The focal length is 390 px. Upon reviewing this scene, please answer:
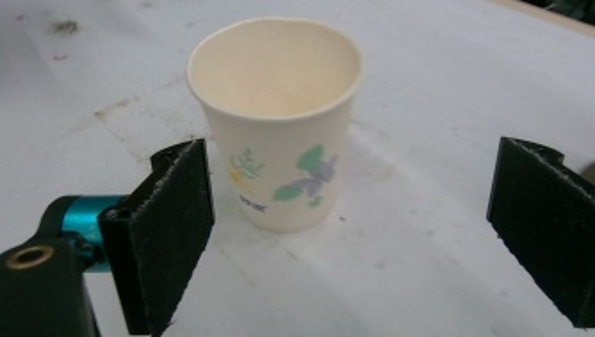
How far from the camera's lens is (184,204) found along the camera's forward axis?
0.288 ft

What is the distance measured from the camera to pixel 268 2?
0.388m

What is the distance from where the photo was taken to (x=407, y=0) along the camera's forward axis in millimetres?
385

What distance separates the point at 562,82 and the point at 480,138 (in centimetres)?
10.2

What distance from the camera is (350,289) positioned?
17.0cm

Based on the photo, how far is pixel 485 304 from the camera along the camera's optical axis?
16.2cm

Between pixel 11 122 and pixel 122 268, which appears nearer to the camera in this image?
pixel 122 268

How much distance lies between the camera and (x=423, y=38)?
330 mm

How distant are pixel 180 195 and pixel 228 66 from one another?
10.5 centimetres

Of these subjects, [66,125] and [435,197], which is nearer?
[435,197]

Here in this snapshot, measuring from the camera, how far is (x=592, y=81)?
279 mm

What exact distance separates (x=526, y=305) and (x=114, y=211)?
6.61 inches

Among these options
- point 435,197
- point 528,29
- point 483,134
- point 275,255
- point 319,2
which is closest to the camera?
point 275,255

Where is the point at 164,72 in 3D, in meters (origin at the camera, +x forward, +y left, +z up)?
(0.301, 0.099, 0.072)

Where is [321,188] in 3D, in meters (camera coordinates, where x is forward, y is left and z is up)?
(0.176, -0.011, -0.009)

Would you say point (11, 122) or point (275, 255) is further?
point (11, 122)

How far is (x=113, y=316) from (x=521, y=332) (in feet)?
0.562

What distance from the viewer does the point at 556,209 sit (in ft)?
0.246

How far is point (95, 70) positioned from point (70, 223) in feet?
0.866

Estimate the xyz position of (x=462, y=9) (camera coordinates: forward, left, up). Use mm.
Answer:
(369, -159, 153)

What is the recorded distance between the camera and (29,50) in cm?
32.9

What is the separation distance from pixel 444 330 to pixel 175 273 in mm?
122

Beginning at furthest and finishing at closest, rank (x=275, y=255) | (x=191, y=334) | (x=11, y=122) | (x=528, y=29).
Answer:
(x=528, y=29) → (x=11, y=122) → (x=275, y=255) → (x=191, y=334)
